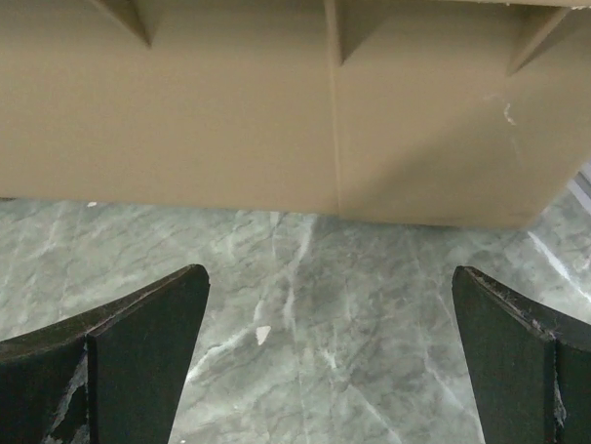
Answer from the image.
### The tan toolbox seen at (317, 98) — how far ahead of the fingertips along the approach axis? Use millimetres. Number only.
48

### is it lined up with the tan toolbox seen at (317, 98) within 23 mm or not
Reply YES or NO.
NO.

